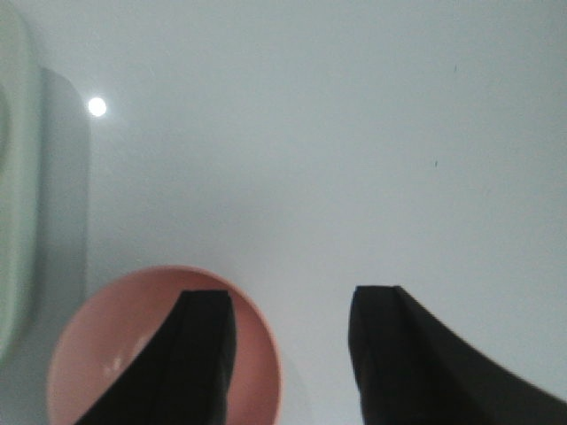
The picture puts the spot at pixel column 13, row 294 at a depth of 252 mm.
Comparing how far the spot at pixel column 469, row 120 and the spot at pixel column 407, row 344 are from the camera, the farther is the spot at pixel column 469, row 120.
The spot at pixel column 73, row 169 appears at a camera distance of 325 mm.
